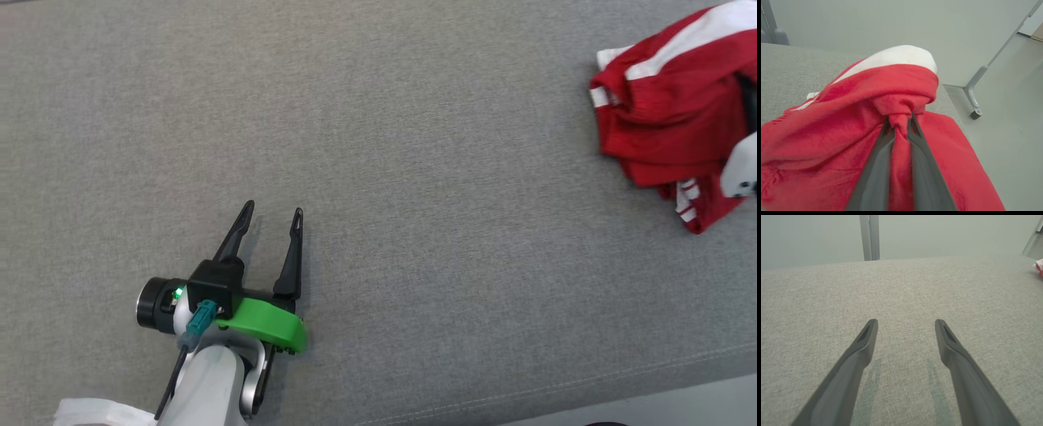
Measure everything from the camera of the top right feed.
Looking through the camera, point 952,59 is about 72.9 centimetres away.
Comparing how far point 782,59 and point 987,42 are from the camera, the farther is point 987,42.
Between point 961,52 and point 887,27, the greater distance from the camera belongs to point 961,52.
